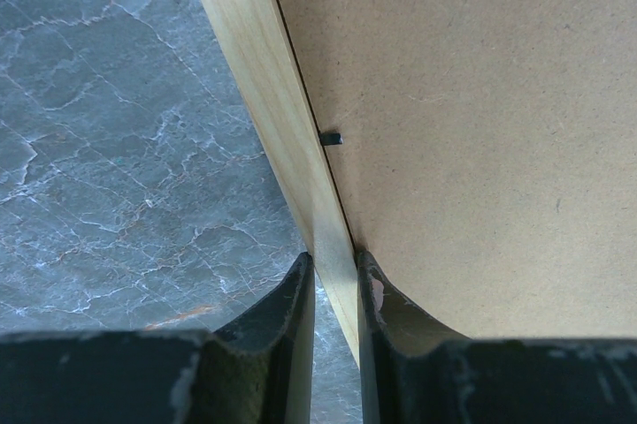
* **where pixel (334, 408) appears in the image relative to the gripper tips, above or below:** below
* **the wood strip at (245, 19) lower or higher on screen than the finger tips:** higher
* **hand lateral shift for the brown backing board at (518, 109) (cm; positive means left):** -5.9
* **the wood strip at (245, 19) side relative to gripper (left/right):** left
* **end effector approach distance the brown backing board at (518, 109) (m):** 0.022
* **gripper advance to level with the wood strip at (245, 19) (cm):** 1.9
